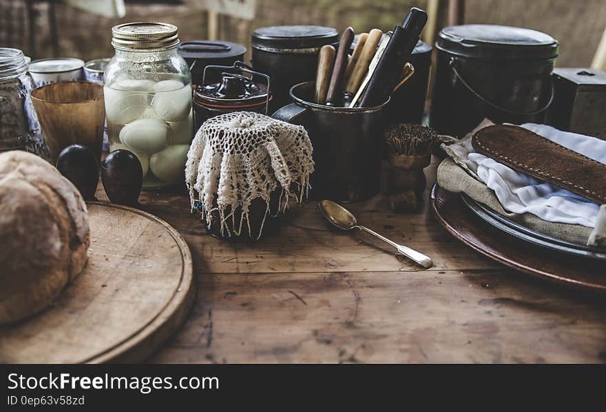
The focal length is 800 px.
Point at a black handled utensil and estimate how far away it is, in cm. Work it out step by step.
Location: (394, 58)
Edges: (368, 106), (421, 9)
Size in the image = √((421 − 368)² + (106 − 9)²) = 111 px
Actual size ≈ 11.4 cm
Depth = focal length × actual size / size in the image = 800 × 11.4 / 111 = 82.2 cm
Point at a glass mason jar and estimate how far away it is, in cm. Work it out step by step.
Location: (150, 100)
Edges: (139, 23), (161, 186)
Size in the image = √((161 − 139)² + (186 − 23)²) = 164 px
Actual size ≈ 17.4 cm
Depth = focal length × actual size / size in the image = 800 × 17.4 / 164 = 84.9 cm
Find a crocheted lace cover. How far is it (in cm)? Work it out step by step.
Location: (246, 164)
Edges: (188, 185), (310, 142)
Size in the image = √((310 − 188)² + (185 − 142)²) = 129 px
Actual size ≈ 12.3 cm
Depth = focal length × actual size / size in the image = 800 × 12.3 / 129 = 76.3 cm
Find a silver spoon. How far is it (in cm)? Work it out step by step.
Location: (351, 223)
Edges: (318, 204), (432, 265)
Size in the image = √((432 − 318)² + (265 − 204)²) = 129 px
Actual size ≈ 13.3 cm
Depth = focal length × actual size / size in the image = 800 × 13.3 / 129 = 82.5 cm
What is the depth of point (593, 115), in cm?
95.9
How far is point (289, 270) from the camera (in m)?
0.763
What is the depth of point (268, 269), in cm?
76.4
